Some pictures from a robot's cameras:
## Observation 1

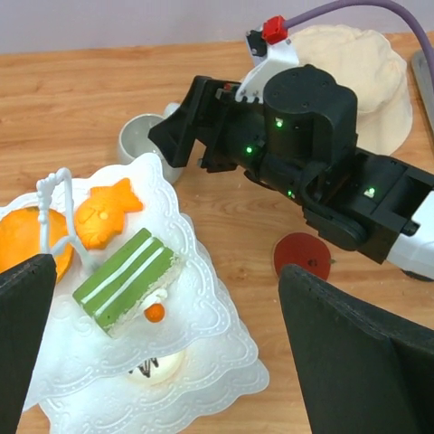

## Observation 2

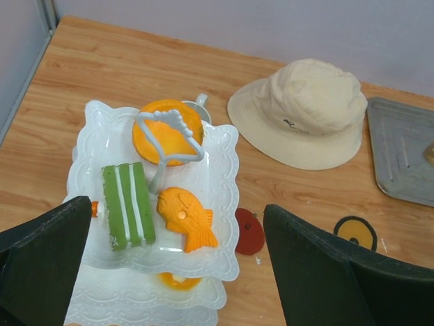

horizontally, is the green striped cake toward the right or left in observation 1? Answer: Left
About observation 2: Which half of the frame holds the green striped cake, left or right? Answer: Left
